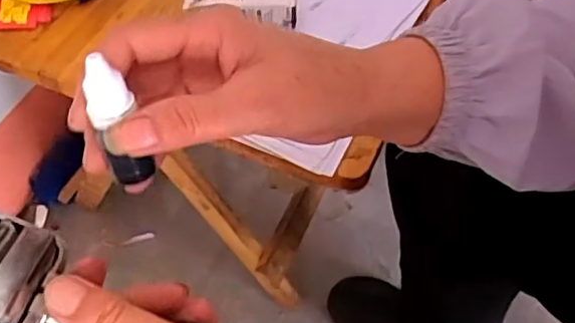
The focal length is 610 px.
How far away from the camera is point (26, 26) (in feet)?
1.661

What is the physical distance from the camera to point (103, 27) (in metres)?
0.511

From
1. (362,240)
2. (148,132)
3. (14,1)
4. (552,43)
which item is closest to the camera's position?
(148,132)

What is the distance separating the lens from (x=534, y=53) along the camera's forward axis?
0.299 meters

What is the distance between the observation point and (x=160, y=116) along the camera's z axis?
25.9 cm

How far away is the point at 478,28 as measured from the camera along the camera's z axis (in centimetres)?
31.0

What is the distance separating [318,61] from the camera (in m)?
0.279

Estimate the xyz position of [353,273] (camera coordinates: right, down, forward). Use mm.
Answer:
(104, 173, 966)

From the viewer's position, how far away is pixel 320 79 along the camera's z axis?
27.5 centimetres

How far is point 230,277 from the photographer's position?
3.082ft

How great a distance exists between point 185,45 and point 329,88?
6.8 centimetres

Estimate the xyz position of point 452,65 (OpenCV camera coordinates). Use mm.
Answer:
(84, -49, 307)

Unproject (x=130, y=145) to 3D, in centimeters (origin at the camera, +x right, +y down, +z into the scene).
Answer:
(-6.5, -0.7, 25.9)

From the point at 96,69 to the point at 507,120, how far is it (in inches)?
7.98

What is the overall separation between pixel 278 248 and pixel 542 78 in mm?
568

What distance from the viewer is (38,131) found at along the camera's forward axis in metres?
1.018

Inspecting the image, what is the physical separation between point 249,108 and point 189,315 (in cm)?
10.0

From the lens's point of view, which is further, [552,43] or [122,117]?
[552,43]

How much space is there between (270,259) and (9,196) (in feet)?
1.545

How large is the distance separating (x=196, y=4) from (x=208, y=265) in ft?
1.786

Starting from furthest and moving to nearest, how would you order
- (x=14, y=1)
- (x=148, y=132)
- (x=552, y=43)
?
(x=14, y=1), (x=552, y=43), (x=148, y=132)

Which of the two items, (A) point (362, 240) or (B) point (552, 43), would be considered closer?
(B) point (552, 43)
